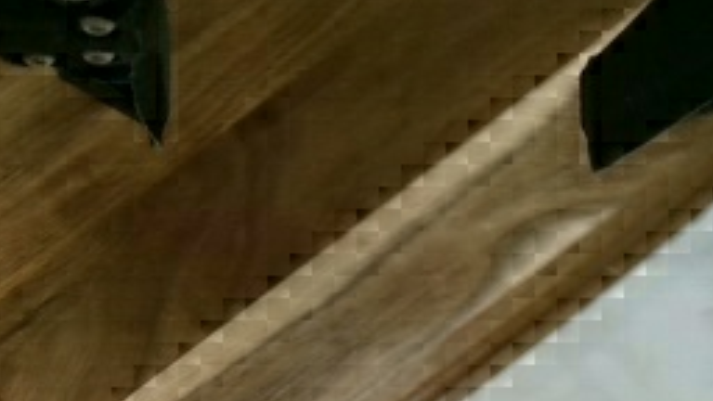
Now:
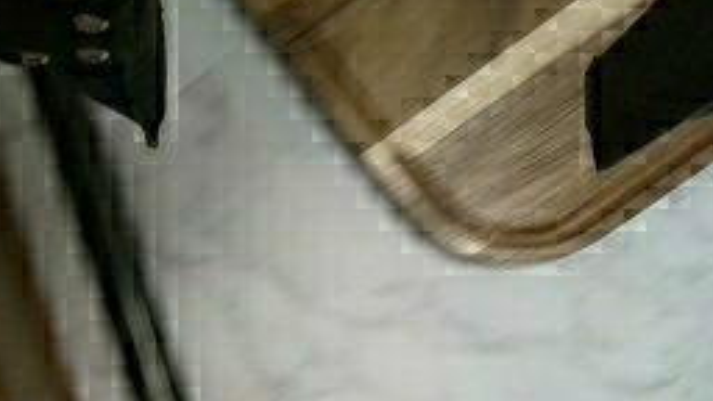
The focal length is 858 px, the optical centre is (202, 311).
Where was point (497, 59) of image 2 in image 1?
[136, 394]
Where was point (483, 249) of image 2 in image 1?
out of view
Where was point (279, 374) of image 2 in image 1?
out of view
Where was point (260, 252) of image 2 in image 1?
out of view
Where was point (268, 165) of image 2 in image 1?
out of view
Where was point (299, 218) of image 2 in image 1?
out of view
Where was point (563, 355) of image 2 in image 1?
out of view
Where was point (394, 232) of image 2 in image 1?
out of view
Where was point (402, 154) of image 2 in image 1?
out of view
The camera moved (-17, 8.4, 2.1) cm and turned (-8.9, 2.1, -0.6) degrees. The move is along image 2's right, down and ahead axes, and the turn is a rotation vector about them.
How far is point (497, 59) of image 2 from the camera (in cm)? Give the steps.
Same point in image 1: (136, 394)
Lens distortion: small
With the camera's turn undone = (136, 394) rotated by (8.9, -2.1, 0.6) degrees = (104, 260)
Shift in x = 104 - 497 = -393 px
Pixels from centre = 104 - 202 = -98 px
Depth = (focal length * move right - pixels from centre * move ahead) / shift = (858 * (-17) - (-98) * 2.1) / (-393) = (-14586 - (-205.8)) / (-393) = -14380.2 / (-393) = 36.6 cm
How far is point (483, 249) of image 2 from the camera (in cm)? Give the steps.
Same point in image 1: out of view, so can't triangulate
Depth by eye: about 37.1 cm
